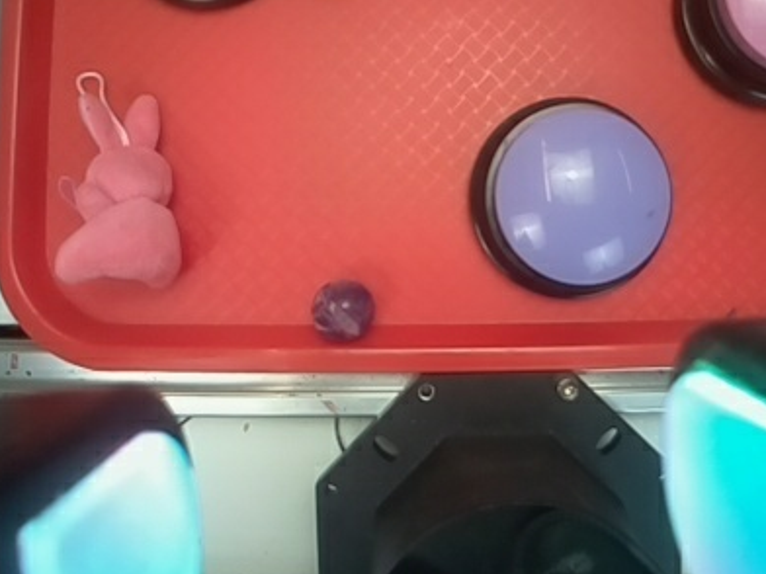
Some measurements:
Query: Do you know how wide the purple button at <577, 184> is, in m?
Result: 0.079
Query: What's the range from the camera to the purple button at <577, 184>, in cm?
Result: 25.7
